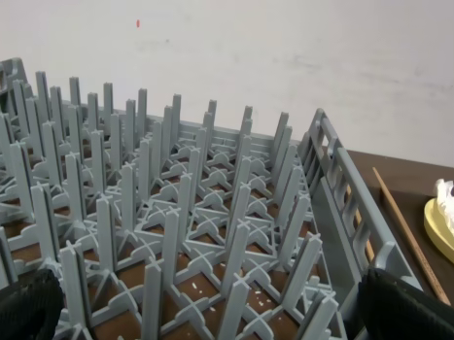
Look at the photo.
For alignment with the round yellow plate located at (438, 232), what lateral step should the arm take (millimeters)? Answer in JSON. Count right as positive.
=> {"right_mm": 278}
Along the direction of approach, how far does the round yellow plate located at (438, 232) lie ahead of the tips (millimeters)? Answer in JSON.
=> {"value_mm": 236}
